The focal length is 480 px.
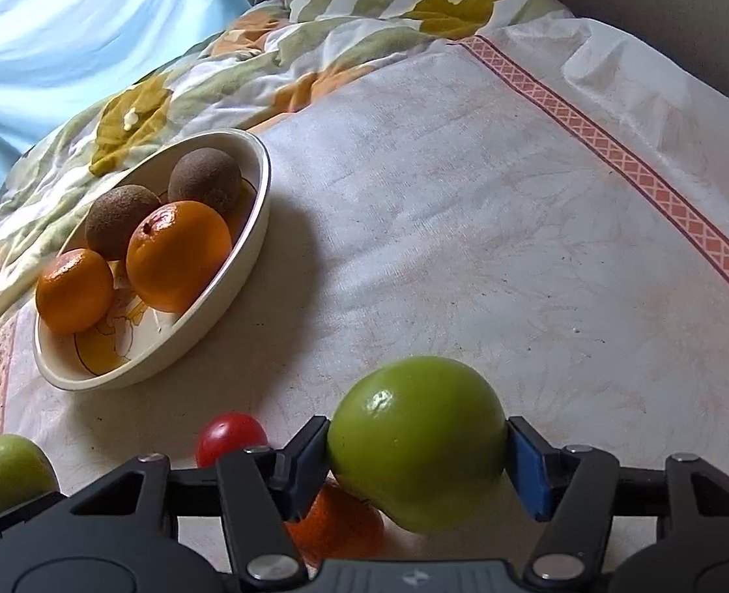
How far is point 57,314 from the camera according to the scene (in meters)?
0.268

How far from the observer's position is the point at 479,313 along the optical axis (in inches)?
8.08

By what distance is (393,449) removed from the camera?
114 millimetres

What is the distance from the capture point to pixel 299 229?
279 millimetres

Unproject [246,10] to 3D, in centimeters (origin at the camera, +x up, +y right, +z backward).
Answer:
(87.0, -37.8, -126.9)

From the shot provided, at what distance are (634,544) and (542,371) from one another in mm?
77

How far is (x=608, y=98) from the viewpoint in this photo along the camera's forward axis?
0.246 metres

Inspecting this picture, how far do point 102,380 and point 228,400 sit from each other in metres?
0.068

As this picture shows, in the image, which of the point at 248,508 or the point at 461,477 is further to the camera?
the point at 461,477

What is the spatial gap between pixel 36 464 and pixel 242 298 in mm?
142

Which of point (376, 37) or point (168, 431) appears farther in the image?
point (376, 37)

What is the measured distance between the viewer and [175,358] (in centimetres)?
23.8

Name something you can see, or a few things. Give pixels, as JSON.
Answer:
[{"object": "bowl", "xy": [256, 204]}]

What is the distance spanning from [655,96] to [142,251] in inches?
10.93

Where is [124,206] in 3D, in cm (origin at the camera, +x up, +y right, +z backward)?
(6.2, -16.4, -29.8)

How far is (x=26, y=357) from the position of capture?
0.333 metres

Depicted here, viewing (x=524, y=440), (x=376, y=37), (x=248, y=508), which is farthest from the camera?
(x=376, y=37)

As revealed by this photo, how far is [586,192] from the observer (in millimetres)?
220
